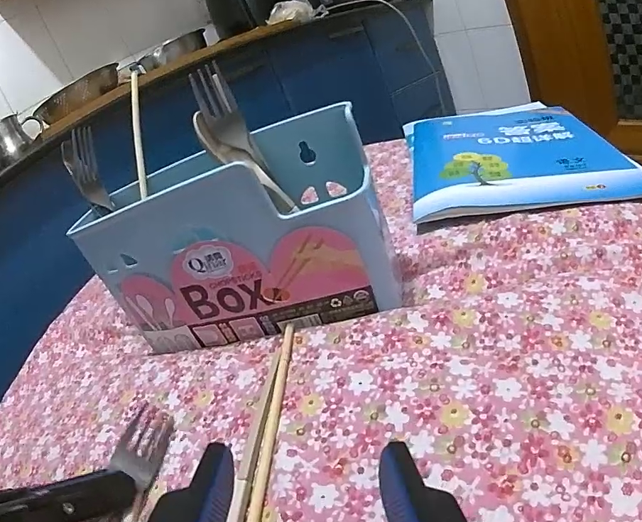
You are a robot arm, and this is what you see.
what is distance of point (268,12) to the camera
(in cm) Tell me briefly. The camera is separated from point (268,12) by 107.3 cm.
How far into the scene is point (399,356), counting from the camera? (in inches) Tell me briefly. The distance between the lens and point (399,356) is 8.1 in.
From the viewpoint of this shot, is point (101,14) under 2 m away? yep
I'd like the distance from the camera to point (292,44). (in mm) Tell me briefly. Relative to the camera, point (292,44) sits at a depth of 927 mm.
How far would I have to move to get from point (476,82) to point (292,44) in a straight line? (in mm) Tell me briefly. The distance separating point (476,82) and point (292,44) is roughly 766 mm.
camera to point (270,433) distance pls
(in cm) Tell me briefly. In camera coordinates, point (270,433) has a depth of 18.9 cm.
